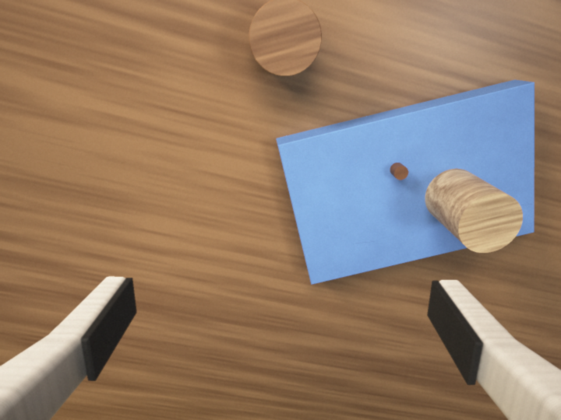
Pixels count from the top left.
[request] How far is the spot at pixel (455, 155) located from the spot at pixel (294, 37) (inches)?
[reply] 4.7
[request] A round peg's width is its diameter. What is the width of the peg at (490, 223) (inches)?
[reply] 1.4
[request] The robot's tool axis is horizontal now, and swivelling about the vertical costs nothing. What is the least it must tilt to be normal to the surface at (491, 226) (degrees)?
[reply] 90
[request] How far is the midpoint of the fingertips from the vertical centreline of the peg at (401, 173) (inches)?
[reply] 3.2
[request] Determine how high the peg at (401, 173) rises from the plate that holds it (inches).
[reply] 0.3
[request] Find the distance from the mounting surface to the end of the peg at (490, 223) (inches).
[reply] 1.8
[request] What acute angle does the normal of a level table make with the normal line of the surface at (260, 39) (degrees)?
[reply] 0
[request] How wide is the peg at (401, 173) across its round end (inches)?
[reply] 0.3
